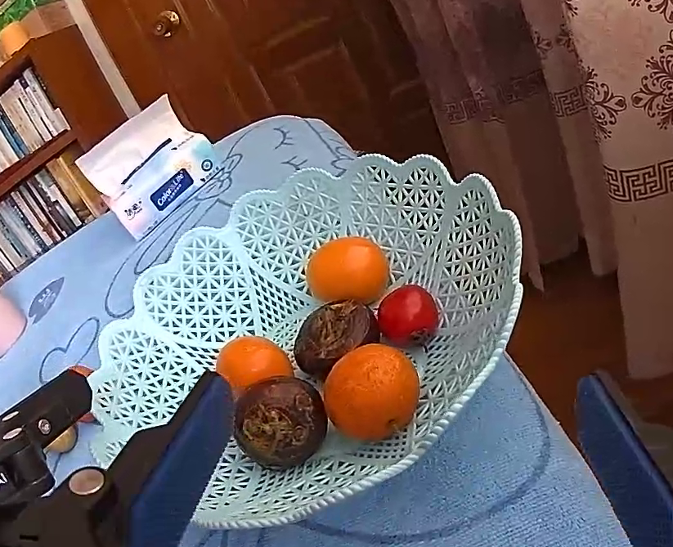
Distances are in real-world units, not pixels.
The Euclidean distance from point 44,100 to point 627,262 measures 138.8 centimetres.
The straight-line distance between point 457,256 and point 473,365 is 7.3 centimetres.
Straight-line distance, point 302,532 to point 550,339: 90.5 centimetres.
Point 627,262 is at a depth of 63.7 centimetres.
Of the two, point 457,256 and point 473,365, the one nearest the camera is point 473,365.
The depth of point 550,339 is 96.5 centimetres.
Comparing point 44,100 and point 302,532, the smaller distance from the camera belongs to point 302,532.
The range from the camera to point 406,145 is 138.2 centimetres.
